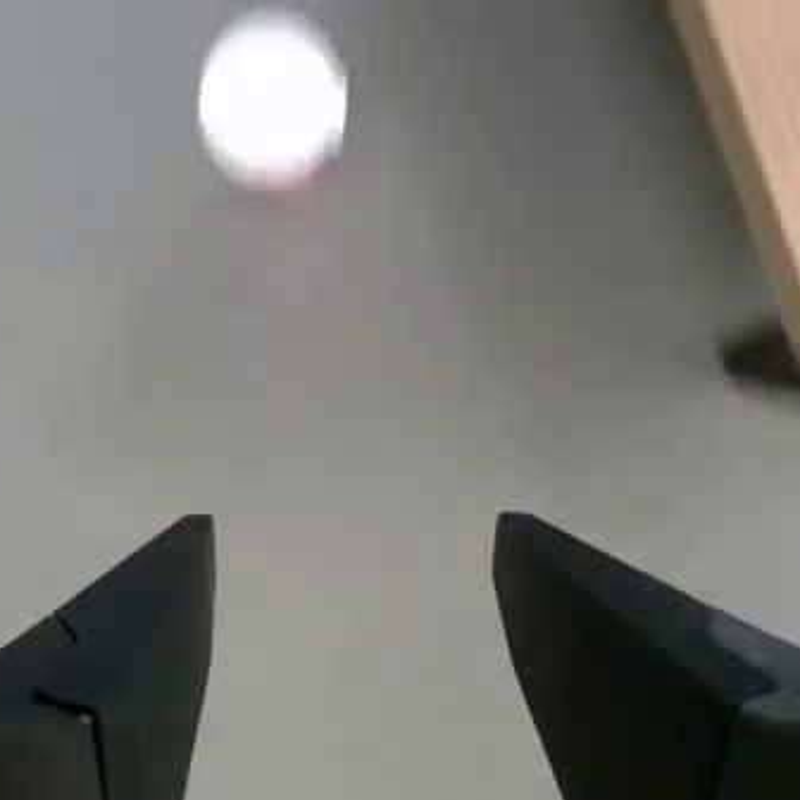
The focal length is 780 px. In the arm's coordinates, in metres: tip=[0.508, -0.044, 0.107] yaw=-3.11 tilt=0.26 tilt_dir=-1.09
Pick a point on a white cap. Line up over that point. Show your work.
White cap: pixel (275, 103)
Where the gripper would land: (376, 450)
Offset right in the image ≈ -0.019 m
Offset up in the image ≈ 0.073 m
Image right, in the arm's axes = (cos(yaw), sin(yaw)) = (cos(-3.11), sin(-3.11)) = (-1.000, -0.032)
Image up, in the arm's axes = (-sin(yaw), cos(yaw)) = (0.032, -1.000)
Move = offset right × image right + offset up × image up = -0.019 × (-1.000, -0.032) + 0.073 × (0.032, -1.000) = (0.021, -0.072) m
Goal = tip + move = (0.508, -0.044) + (0.021, -0.072) = (0.529, -0.116) m
Length of the move = √(0.021² + (-0.072)²) = 0.075 m
Lined up already (within 0.02 m)? 0.075 ≥ 0.02, so no
